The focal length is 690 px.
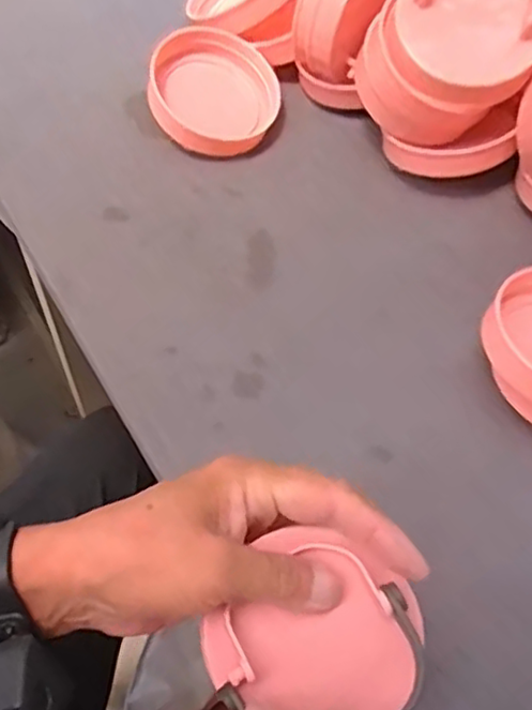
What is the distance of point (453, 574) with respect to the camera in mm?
402

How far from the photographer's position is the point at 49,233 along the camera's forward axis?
500 mm

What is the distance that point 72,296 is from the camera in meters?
0.469

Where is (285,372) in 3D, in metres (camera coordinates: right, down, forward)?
(0.011, 0.013, 0.451)

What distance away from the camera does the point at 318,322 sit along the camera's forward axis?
0.464 metres

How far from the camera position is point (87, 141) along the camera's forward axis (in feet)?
1.793

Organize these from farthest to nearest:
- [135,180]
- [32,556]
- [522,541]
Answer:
[135,180] → [522,541] → [32,556]

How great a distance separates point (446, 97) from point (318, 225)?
0.359 feet

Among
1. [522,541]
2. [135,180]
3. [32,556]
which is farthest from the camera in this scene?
[135,180]

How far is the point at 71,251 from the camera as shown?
488mm

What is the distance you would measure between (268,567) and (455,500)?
19.1 cm

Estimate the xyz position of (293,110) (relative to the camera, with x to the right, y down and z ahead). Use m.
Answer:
(0.018, -0.182, 0.566)

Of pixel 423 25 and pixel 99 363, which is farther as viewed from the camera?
pixel 423 25

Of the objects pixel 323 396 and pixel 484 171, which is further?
pixel 484 171

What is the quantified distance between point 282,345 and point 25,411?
89.2 centimetres

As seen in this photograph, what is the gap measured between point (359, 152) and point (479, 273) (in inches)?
5.22

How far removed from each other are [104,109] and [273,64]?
13.4cm

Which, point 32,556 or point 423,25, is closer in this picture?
point 32,556

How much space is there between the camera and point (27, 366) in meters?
1.214

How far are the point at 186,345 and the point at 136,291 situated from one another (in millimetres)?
54

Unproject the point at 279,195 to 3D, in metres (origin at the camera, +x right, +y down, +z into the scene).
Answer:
(0.007, -0.111, 0.523)

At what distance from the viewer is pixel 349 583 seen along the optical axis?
293 mm

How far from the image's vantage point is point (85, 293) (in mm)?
469
